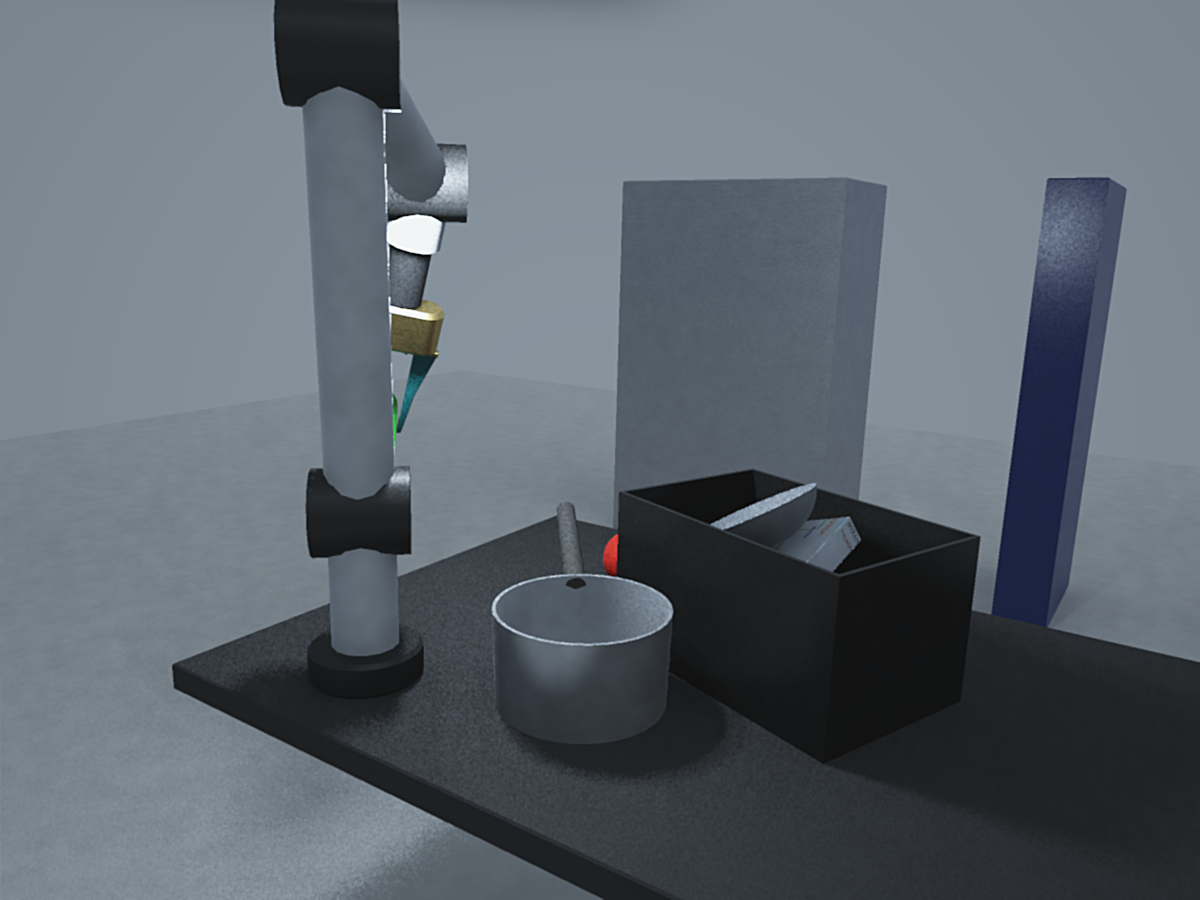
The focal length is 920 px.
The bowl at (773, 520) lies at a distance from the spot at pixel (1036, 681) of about 33.8 centimetres.
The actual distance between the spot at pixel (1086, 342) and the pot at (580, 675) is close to 209.6 centimetres.
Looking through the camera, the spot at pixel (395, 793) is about 77.4 centimetres away.
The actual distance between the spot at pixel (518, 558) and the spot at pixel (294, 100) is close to 69.5 centimetres.
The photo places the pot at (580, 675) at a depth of 79.4 centimetres.
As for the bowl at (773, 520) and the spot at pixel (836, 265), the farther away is the spot at pixel (836, 265).
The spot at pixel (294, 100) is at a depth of 74.6 centimetres.
